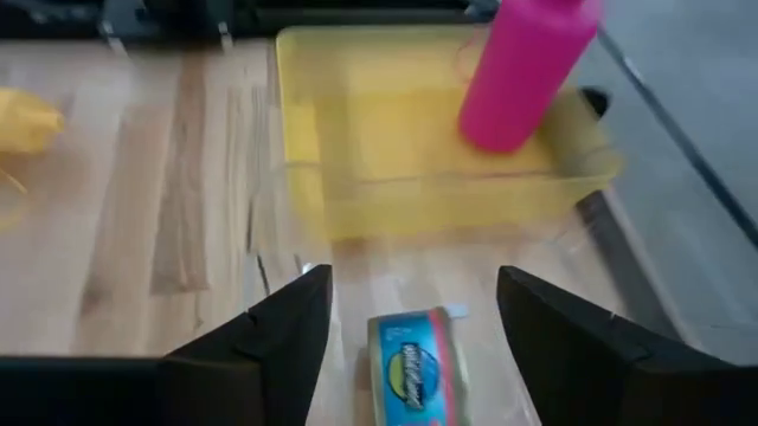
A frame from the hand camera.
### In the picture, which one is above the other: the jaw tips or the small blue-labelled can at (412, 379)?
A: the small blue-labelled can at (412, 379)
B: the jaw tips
B: the jaw tips

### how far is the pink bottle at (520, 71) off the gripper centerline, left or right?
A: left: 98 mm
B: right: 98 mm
B: right: 98 mm

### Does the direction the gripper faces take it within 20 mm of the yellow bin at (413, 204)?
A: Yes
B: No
B: No

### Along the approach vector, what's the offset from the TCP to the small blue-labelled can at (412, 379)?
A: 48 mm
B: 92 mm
A: 48 mm

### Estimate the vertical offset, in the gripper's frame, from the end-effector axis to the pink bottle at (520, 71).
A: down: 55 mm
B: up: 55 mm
B: up: 55 mm

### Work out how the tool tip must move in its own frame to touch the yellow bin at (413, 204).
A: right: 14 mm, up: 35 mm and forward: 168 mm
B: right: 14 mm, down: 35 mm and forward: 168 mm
B: right: 14 mm, down: 35 mm and forward: 168 mm

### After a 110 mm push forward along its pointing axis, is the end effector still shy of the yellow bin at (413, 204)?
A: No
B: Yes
B: Yes

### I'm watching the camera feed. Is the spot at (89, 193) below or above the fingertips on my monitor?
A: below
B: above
B: above

